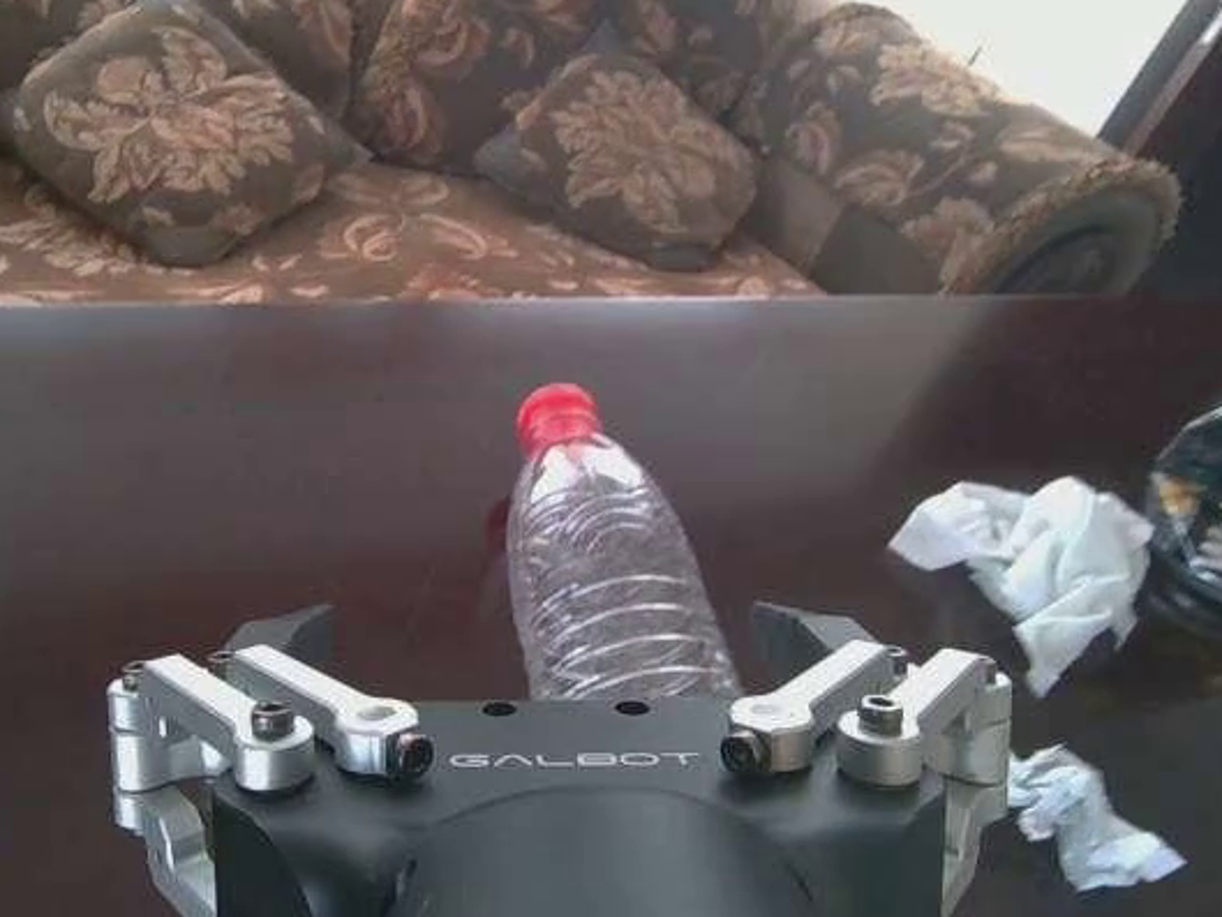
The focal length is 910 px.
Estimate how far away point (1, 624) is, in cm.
28.2
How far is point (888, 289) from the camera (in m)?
1.267
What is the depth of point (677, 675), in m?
0.228
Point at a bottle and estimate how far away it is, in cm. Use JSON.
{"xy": [615, 620], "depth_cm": 24.1}
